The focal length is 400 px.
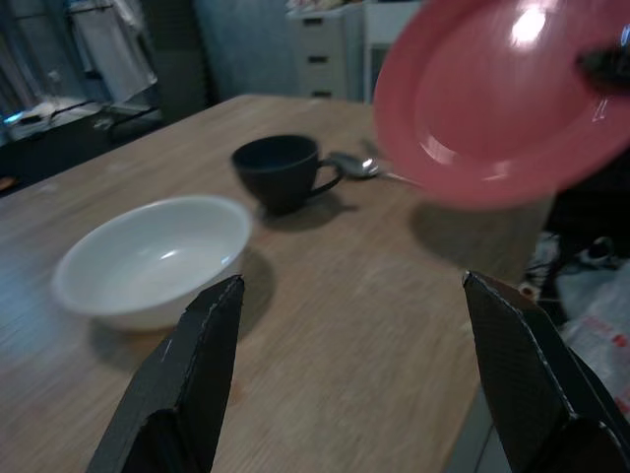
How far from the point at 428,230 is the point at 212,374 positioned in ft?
1.184

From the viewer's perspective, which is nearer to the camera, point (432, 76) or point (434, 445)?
point (434, 445)

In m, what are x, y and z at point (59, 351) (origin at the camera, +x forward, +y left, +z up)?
(0.338, 0.225, -0.096)

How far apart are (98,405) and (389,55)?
405 millimetres

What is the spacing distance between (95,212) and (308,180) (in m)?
0.333

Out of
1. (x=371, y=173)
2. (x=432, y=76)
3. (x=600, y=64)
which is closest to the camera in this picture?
(x=600, y=64)

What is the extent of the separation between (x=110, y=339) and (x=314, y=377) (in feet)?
0.617

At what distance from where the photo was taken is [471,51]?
37.5 cm

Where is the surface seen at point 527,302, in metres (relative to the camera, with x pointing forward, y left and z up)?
(0.086, -0.044, -0.013)

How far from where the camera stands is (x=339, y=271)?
0.376 metres

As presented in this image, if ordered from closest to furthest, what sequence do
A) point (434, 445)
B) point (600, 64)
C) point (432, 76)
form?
point (434, 445) → point (600, 64) → point (432, 76)

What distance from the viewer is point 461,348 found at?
0.282 m

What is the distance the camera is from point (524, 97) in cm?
34.6

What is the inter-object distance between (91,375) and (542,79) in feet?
1.459

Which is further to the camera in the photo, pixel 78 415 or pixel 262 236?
pixel 262 236

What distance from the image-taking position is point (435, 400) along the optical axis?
9.90 inches

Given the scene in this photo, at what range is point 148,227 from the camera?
40.7cm

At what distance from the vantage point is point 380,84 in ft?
1.354

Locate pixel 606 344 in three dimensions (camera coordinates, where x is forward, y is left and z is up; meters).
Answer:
(0.936, -0.674, -0.247)

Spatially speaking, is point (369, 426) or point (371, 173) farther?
point (371, 173)

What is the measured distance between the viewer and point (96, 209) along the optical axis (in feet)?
1.906

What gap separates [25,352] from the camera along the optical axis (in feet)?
1.127

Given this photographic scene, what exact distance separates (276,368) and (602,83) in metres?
0.329
